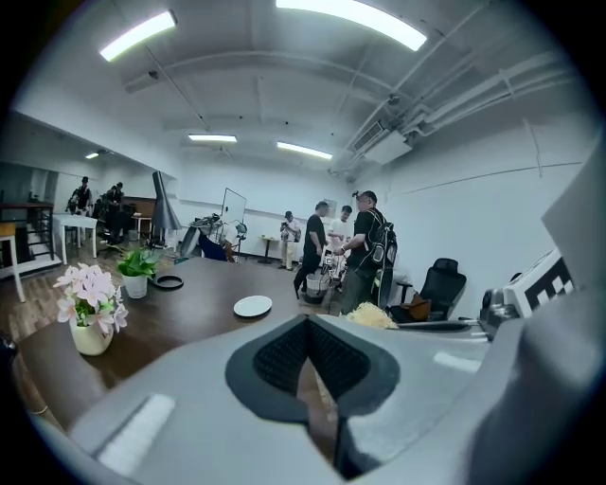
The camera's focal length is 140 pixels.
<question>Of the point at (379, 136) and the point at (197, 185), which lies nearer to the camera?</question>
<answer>The point at (379, 136).</answer>
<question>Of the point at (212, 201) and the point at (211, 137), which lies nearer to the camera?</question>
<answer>The point at (211, 137).</answer>
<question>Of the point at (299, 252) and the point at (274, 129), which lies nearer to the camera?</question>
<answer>The point at (274, 129).</answer>
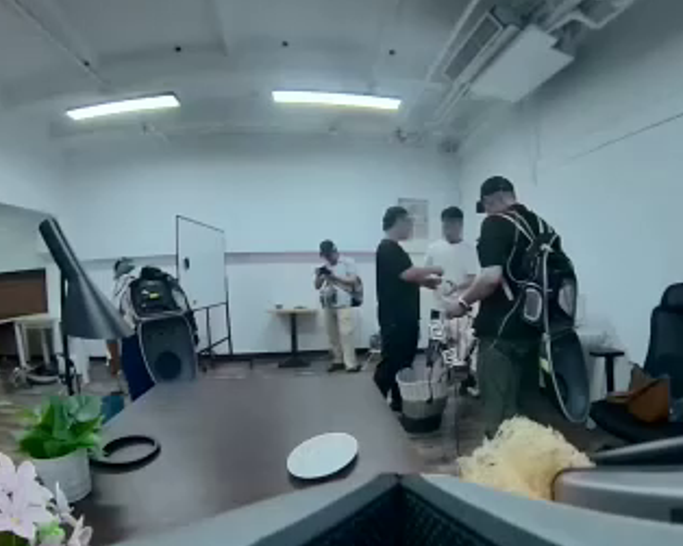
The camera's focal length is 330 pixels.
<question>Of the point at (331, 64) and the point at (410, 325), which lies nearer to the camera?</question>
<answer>The point at (410, 325).</answer>
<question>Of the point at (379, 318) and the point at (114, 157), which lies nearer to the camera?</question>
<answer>The point at (379, 318).</answer>
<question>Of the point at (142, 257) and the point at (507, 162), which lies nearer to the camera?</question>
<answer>The point at (507, 162).</answer>
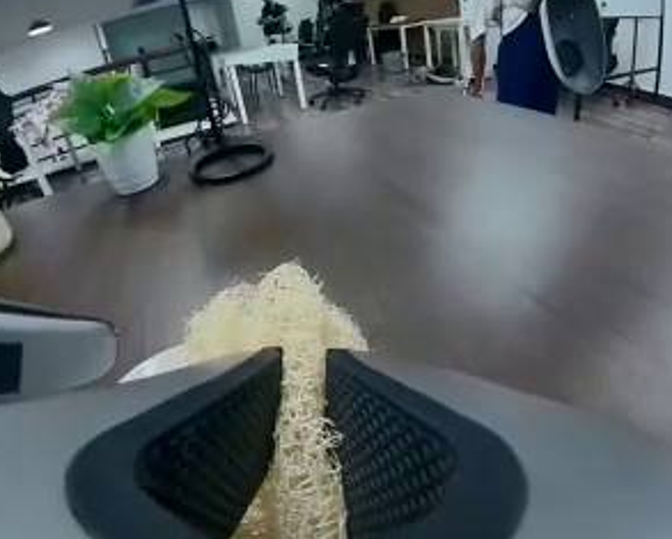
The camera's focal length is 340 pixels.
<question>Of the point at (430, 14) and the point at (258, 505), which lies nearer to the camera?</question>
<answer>The point at (258, 505).</answer>
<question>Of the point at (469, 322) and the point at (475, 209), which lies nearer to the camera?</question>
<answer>The point at (469, 322).</answer>
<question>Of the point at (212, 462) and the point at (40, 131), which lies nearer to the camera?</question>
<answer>The point at (212, 462).</answer>
